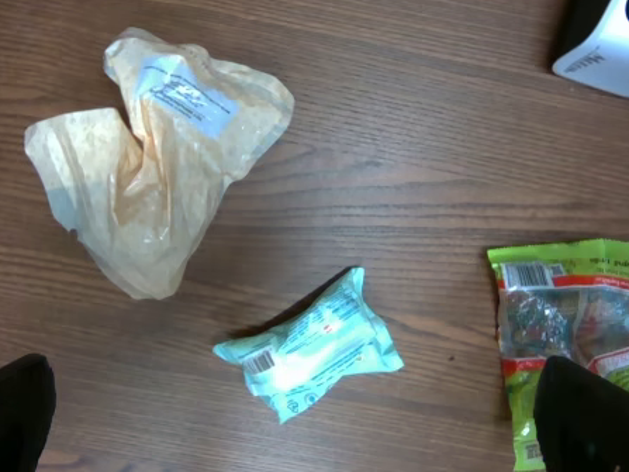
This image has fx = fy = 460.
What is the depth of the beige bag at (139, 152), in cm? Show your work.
Physical span ≈ 15.9 cm
Opposite edges: (80, 240), (207, 54)
Span in the image = √((207 - 80)² + (240 - 54)²) = 225 px
Distance from the camera = focal length · physical span / span in the image = 460 · 15.9 / 225 = 32.5 cm
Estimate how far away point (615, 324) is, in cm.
37.7
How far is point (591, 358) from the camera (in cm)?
37.7
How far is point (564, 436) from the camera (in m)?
0.09
